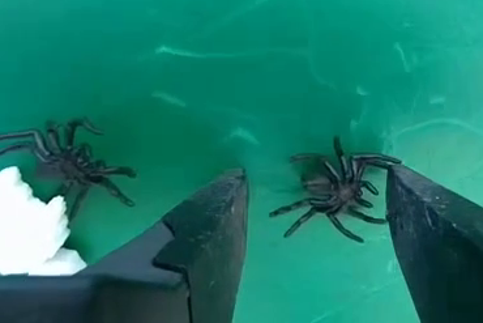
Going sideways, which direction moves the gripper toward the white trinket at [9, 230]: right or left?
Left.
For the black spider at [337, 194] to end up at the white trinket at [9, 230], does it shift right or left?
Left.
